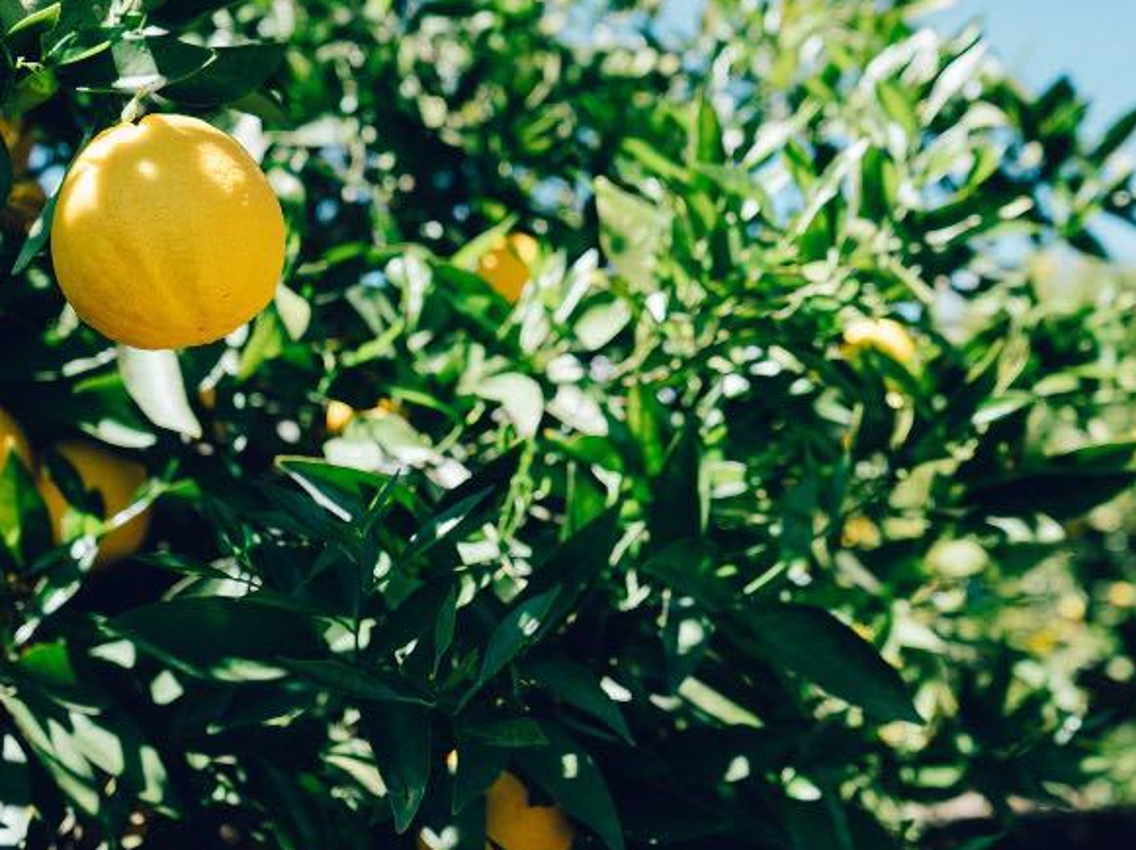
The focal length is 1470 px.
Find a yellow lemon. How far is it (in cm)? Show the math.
Position in the image: (167, 233)
Edge pixels: (75, 159), (262, 307)
Span in pixels = sqrt((262 - 75)^2 + (307 - 159)^2) = 238 px
Physical span: about 8.1 cm
Depth = focal length * physical span / span in pixels = 1470 * 8.1 / 238 = 50.0 cm
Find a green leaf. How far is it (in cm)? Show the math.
Position in the image: (221, 636)
Edge pixels: (102, 624), (325, 647)
Span in pixels = sqrt((325 - 102)^2 + (647 - 624)^2) = 224 px
Physical span: about 8.0 cm
Depth = focal length * physical span / span in pixels = 1470 * 8.0 / 224 = 52.5 cm
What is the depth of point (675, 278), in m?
0.659
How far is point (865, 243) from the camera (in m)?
0.667
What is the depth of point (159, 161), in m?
0.489
